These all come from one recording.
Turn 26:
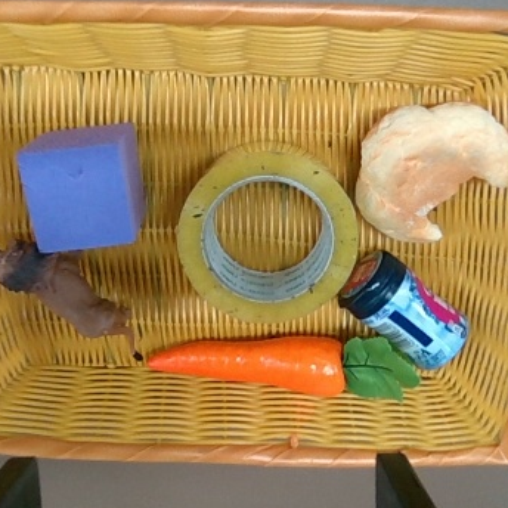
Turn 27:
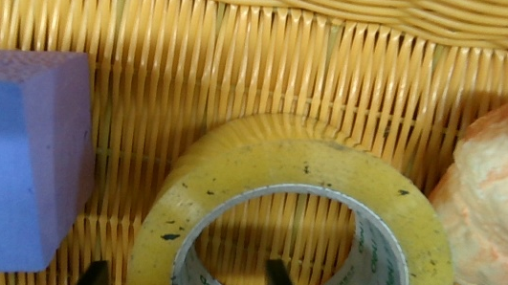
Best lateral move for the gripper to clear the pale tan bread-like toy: left.
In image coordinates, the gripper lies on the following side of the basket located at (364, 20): left.
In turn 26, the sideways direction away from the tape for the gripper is left.
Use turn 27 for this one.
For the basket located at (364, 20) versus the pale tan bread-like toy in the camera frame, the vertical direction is up.
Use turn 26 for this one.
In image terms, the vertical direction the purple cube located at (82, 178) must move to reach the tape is down.
